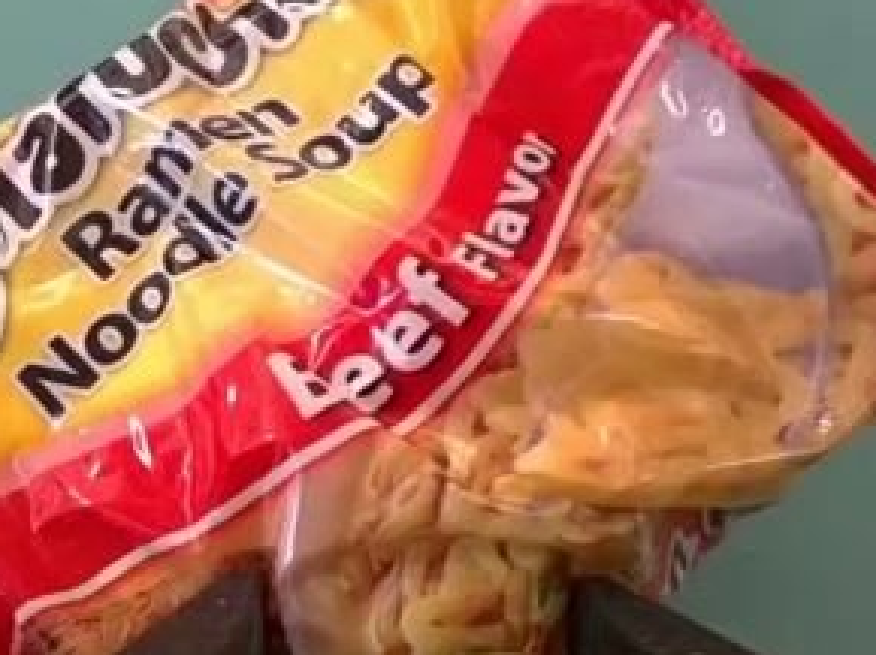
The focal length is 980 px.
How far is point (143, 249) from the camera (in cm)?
11.0
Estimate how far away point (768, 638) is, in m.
0.13
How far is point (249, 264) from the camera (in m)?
0.11
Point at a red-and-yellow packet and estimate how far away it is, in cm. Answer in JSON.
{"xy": [418, 291], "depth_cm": 10.3}
